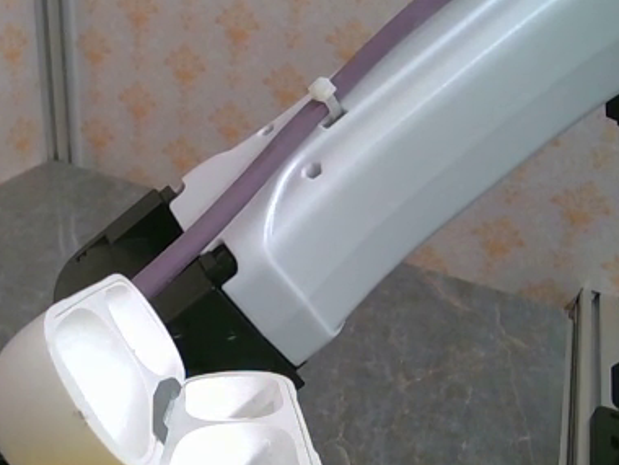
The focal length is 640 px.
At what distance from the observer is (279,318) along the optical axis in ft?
0.62

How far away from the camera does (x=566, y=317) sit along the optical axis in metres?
0.72

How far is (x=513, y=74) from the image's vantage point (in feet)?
0.64

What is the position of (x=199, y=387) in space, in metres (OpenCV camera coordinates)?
(-0.016, 0.022, 0.090)

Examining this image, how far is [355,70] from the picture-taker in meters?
0.20

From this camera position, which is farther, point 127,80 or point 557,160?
point 127,80

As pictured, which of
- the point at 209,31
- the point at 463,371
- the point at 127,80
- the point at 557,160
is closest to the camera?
the point at 463,371

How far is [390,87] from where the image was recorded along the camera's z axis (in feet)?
0.64

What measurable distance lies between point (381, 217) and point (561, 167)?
0.59 meters

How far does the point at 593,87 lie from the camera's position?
8.26 inches

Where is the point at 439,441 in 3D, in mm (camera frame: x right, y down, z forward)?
(104, 169, 525)

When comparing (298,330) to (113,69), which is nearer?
(298,330)

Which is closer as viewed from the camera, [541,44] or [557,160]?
[541,44]

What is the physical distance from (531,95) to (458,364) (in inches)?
17.78

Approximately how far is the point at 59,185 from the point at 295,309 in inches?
28.42

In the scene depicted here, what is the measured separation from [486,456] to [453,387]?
0.257 feet

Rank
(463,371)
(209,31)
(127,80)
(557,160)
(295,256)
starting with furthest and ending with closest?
(127,80)
(209,31)
(557,160)
(463,371)
(295,256)

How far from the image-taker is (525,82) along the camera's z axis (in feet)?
0.65

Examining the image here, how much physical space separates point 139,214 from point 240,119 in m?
0.63

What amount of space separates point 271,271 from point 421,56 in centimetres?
7.8

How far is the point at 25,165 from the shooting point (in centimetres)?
88.5

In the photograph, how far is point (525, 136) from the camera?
208mm

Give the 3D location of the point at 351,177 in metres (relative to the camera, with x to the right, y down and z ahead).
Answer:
(0.011, -0.016, 0.187)
